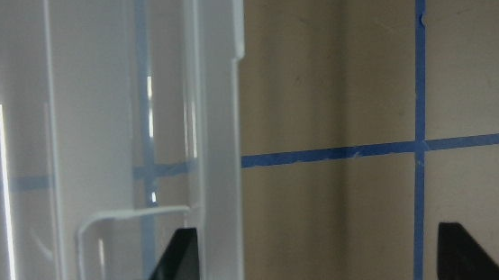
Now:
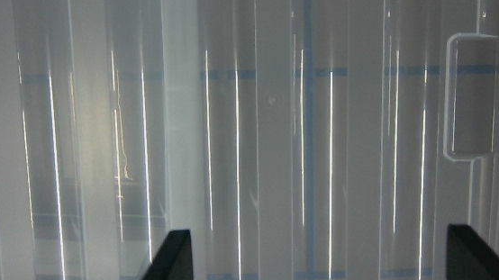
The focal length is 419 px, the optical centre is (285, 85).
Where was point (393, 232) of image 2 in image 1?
out of view
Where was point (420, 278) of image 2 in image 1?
out of view
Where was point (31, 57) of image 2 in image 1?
out of view
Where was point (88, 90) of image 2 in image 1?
out of view
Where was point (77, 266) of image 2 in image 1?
out of view
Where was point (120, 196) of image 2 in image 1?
out of view
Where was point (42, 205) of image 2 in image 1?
out of view
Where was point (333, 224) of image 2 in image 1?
out of view
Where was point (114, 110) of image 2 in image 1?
out of view
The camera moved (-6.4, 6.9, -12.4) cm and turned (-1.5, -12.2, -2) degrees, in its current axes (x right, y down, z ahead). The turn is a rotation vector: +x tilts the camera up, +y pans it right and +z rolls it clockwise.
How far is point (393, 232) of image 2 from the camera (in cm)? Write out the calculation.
Match in image 1: out of view, so can't triangulate
Depth ~ 49.1 cm
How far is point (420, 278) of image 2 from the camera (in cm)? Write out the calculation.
Match in image 1: out of view, so can't triangulate
Depth ~ 49.9 cm
